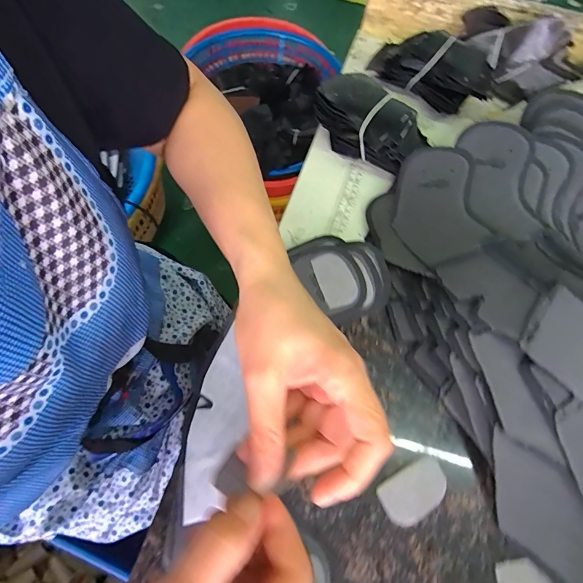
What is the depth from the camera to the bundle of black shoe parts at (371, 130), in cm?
45.0
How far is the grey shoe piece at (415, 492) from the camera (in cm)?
29.5
